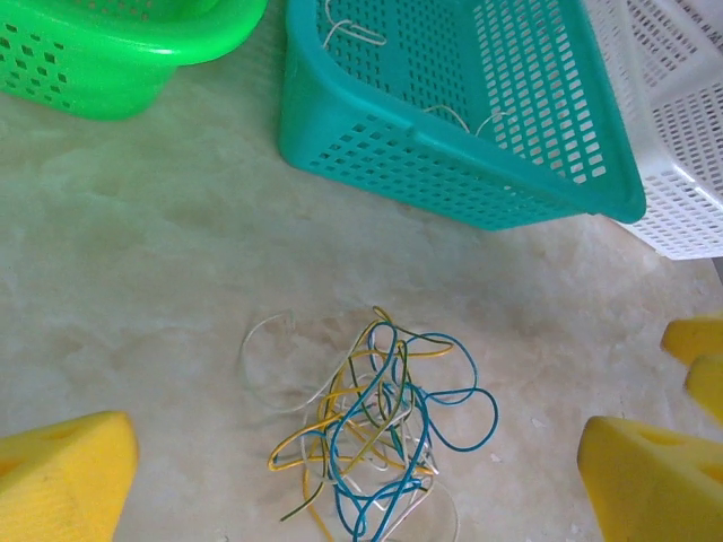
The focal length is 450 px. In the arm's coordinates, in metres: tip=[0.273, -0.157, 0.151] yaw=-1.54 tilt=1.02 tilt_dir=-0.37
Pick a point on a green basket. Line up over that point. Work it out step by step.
Green basket: at (57, 59)
Spot straight below the gripper: (192, 461)
Error right in the image ≈ -0.090 m
Error up in the image ≈ 0.143 m
Image right, in the arm's axes = (cos(yaw), sin(yaw)) = (cos(-1.54), sin(-1.54)) = (0.031, -1.000)
Image up, in the arm's axes = (-sin(yaw), cos(yaw)) = (1.000, 0.031)
Move = error right · image right + error up · image up = -0.090 · (0.031, -1.000) + 0.143 · (1.000, 0.031) = (0.140, 0.094) m
New position = tip + move = (0.273, -0.157) + (0.140, 0.094) = (0.413, -0.063) m
Length of the move = √(0.140² + 0.094²) = 0.169 m
Lined up to begin with (within 0.02 m)? 0.169 ≥ 0.02, so no
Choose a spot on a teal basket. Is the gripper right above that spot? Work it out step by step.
Teal basket: at (470, 112)
Spot straight below the gripper: (192, 461)
Error right in the image ≈ 0.200 m
Error up in the image ≈ 0.305 m
Image right, in the arm's axes = (cos(yaw), sin(yaw)) = (cos(-1.54), sin(-1.54)) = (0.031, -1.000)
Image up, in the arm's axes = (-sin(yaw), cos(yaw)) = (1.000, 0.031)
Move = error right · image right + error up · image up = 0.200 · (0.031, -1.000) + 0.305 · (1.000, 0.031) = (0.311, -0.191) m
New position = tip + move = (0.273, -0.157) + (0.311, -0.191) = (0.584, -0.348) m
Length of the move = √(0.311² + (-0.191)²) = 0.365 m
Lined up (within 0.02 m)? 0.365 ≥ 0.02, so no
